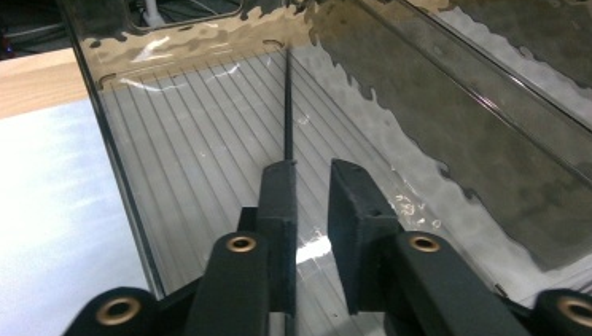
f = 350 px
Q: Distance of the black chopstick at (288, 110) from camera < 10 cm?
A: No.
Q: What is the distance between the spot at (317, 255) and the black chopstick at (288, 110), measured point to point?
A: ~10.8 cm.
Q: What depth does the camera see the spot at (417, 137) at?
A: ~20.1 cm.
